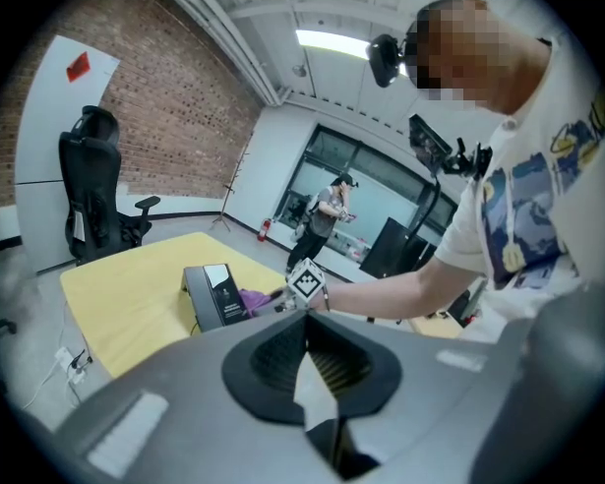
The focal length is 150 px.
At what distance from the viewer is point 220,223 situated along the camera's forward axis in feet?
8.291

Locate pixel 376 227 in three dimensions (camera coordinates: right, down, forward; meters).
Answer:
(1.442, -0.277, 2.728)

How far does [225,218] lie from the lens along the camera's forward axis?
2845mm

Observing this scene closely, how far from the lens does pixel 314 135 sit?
2.563 meters

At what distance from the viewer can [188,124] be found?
1.322 metres

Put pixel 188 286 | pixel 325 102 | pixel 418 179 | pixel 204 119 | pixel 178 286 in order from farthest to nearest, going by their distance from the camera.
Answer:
pixel 418 179, pixel 325 102, pixel 204 119, pixel 178 286, pixel 188 286

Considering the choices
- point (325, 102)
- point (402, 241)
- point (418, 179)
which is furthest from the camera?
point (418, 179)

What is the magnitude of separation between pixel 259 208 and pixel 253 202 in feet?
0.556

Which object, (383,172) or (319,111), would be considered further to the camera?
(383,172)

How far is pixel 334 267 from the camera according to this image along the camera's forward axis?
2.800 metres

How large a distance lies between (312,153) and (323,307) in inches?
117.77

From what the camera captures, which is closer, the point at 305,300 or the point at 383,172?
the point at 305,300

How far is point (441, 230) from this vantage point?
2.459m

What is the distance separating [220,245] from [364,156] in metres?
2.975

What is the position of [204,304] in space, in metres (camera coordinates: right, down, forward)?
(-0.211, 0.135, 0.273)

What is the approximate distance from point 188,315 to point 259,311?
17.2 centimetres

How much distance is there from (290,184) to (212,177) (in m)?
1.445

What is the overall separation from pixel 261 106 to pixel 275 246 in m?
2.783

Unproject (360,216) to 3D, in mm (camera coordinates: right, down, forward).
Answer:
(1124, -486, 2749)

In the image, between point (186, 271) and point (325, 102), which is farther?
point (325, 102)

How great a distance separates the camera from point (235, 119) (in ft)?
6.369

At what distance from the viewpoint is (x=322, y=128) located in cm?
254.4

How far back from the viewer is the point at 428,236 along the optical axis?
253.8 cm
